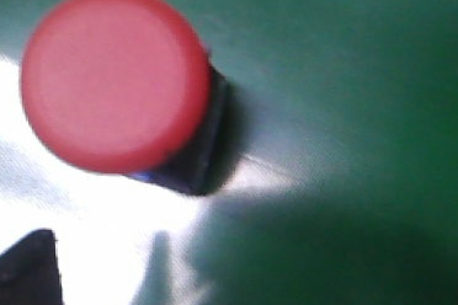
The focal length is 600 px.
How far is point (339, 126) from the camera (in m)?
0.20
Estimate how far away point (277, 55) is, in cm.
20.0
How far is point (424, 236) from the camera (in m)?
0.19
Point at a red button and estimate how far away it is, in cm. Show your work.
Location: (116, 73)
Edges: (21, 80), (209, 80)
Apparent size = 209 − 21 = 188 px
Real size ≈ 3.5 cm
Depth = focal length × real size / apparent size = 600 × 3.5 / 188 = 11.2 cm
